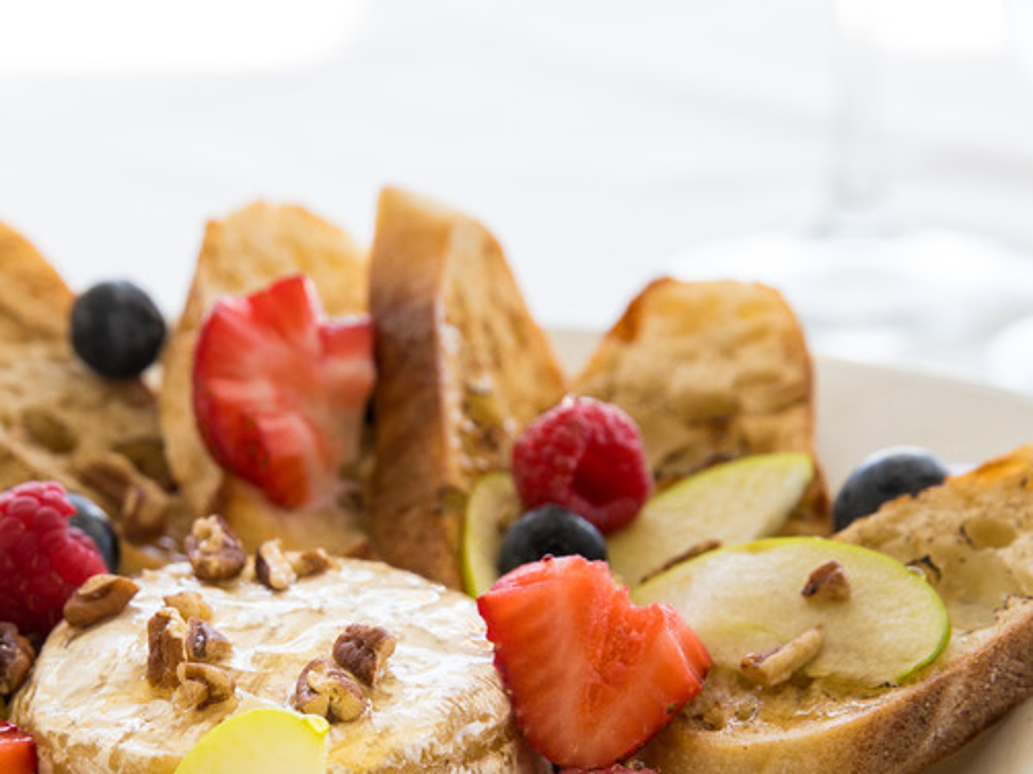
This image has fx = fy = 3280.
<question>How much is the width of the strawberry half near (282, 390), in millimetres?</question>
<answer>about 29 millimeters</answer>
